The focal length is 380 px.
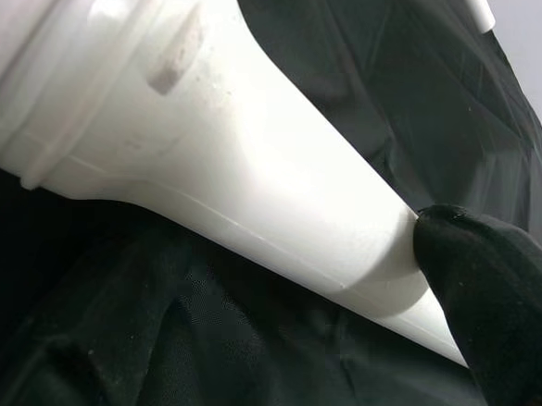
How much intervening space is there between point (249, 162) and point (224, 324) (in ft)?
0.175

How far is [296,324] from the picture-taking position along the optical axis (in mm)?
115

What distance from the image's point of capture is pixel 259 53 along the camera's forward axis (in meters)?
0.064

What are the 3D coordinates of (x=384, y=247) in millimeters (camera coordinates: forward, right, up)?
(89, 27, -11)

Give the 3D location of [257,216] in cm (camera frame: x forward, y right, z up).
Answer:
(7.2, -0.3, -0.3)

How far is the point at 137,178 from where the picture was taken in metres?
0.062

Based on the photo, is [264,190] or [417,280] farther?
[417,280]

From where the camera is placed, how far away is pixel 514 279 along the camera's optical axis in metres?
0.062

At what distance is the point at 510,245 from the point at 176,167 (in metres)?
0.061

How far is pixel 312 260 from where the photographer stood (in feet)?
0.271

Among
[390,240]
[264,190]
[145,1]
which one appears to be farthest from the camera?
[390,240]

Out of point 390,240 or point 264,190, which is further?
point 390,240

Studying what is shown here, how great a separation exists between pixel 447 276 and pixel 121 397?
0.064 meters

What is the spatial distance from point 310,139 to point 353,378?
0.290 ft

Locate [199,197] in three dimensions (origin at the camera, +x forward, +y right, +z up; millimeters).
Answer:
(66, -13, 1)

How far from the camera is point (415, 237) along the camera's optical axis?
90 mm

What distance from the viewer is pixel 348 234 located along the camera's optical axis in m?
0.082

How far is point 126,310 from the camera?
63mm

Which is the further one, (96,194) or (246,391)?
(246,391)

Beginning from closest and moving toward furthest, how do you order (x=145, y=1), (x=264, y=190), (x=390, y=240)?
(x=145, y=1) → (x=264, y=190) → (x=390, y=240)

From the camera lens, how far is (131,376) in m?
0.063
